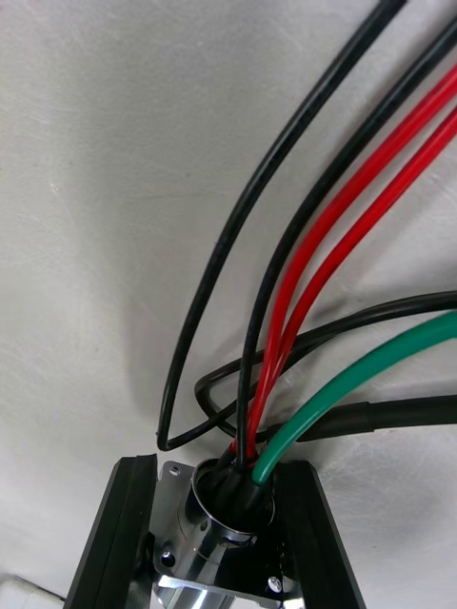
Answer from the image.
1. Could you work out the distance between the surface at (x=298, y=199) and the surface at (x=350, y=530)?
10.0 cm
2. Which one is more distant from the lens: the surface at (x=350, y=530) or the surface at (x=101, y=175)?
The surface at (x=350, y=530)
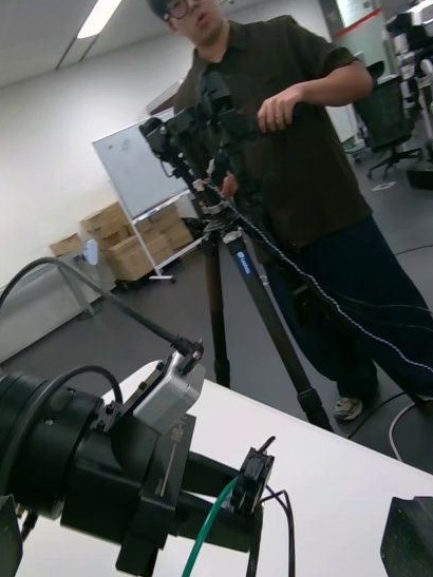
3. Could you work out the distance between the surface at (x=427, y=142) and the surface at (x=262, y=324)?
247.5 cm
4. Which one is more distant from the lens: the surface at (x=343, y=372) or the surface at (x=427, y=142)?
The surface at (x=427, y=142)
